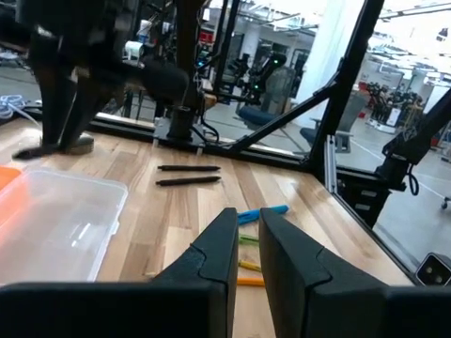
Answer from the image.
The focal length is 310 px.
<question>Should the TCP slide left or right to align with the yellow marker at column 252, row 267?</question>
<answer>right</answer>
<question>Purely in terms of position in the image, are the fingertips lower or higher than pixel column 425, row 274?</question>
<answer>higher</answer>
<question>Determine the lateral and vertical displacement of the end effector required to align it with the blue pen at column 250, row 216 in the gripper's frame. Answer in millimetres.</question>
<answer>right 32 millimetres / down 184 millimetres</answer>
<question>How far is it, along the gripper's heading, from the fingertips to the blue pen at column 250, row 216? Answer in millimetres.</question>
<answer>349 millimetres</answer>
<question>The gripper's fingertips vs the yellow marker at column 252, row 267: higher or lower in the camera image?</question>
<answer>higher</answer>
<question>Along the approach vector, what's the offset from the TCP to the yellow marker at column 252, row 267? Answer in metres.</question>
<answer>0.225 metres</answer>
